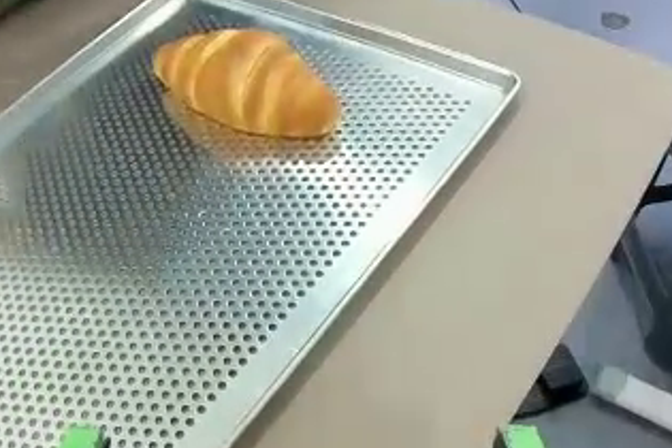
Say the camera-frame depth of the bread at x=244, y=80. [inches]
18.4 inches, roughly.
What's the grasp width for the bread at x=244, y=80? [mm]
Just about 65 millimetres.
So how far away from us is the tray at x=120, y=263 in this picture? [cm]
It's about 43.6 centimetres away.
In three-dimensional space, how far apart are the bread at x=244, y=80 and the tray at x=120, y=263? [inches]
It comes to 5.3 inches.
